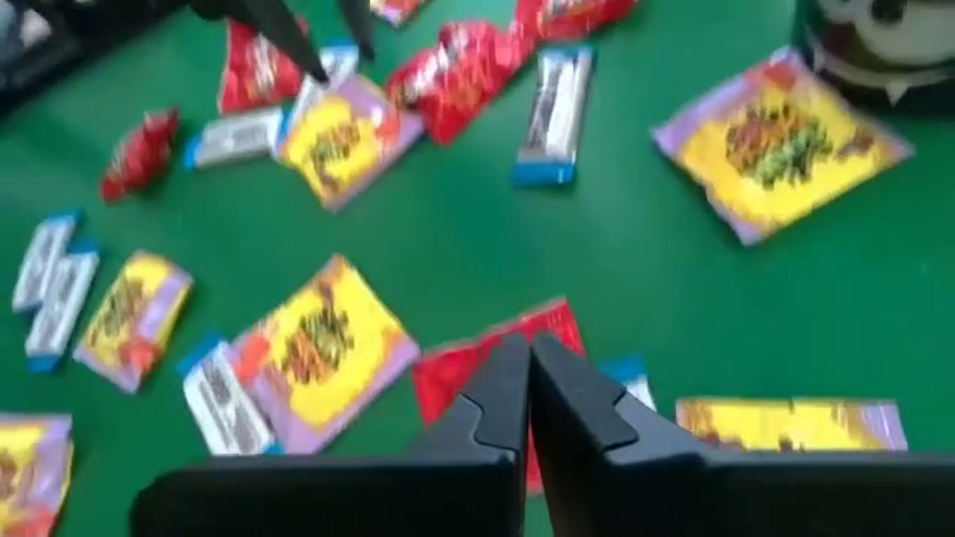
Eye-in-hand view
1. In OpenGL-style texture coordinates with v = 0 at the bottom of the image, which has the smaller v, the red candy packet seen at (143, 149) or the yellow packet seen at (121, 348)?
the yellow packet
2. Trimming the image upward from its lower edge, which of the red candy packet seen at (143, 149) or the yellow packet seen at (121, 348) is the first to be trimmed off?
the yellow packet
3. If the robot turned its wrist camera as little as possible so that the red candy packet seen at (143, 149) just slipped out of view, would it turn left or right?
right
